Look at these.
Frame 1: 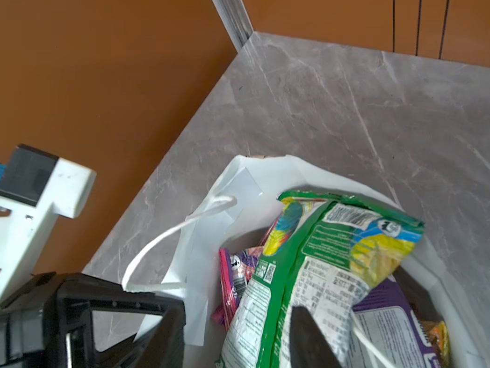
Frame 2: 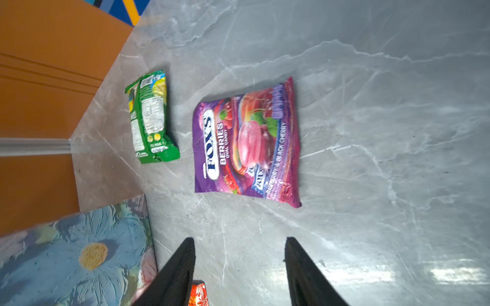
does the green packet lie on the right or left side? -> Left
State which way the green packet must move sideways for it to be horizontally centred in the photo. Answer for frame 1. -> Left
